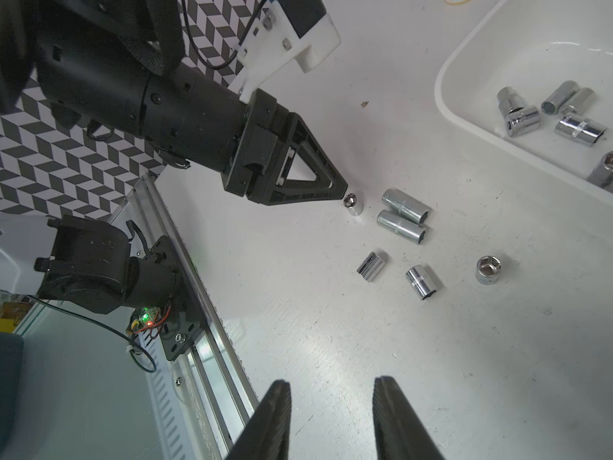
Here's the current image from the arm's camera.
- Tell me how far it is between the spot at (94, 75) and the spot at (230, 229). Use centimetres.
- Around 22.8cm.
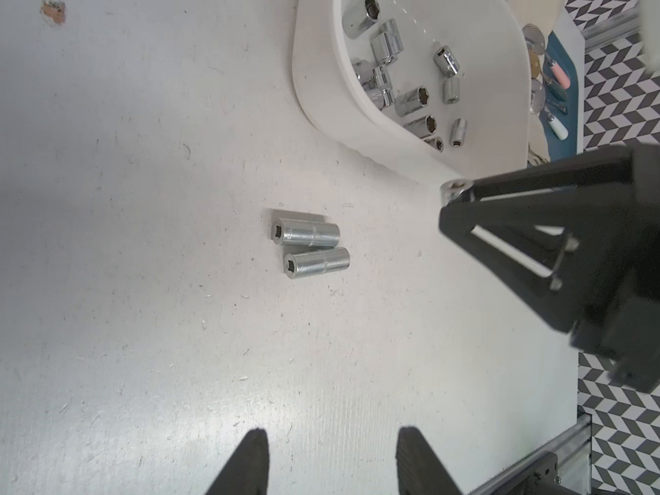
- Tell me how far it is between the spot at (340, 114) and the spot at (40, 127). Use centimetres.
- Around 15.9cm.
